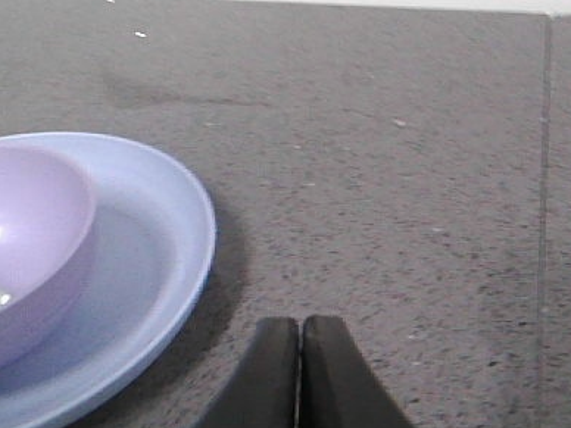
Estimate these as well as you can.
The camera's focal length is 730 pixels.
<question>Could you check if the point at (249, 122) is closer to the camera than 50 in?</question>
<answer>Yes</answer>
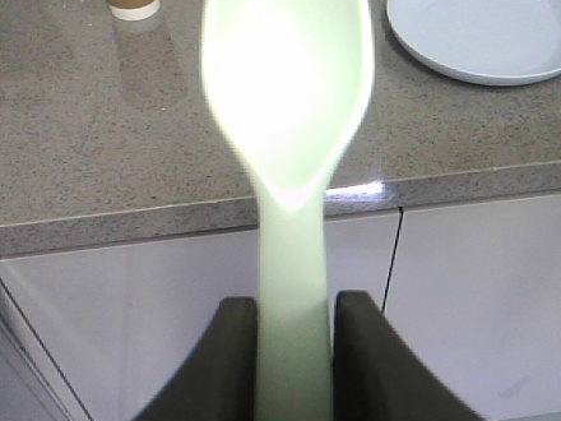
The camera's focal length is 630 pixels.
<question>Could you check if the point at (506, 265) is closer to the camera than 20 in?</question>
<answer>No</answer>
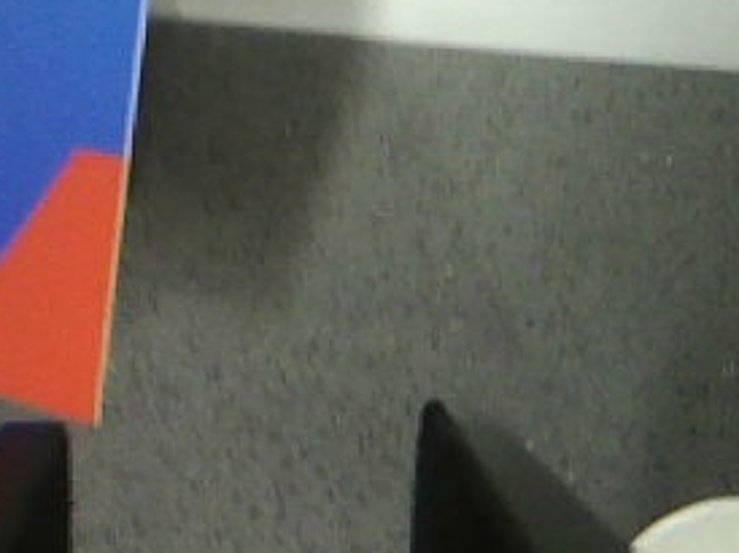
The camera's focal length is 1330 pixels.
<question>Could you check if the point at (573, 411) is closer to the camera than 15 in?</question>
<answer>No</answer>
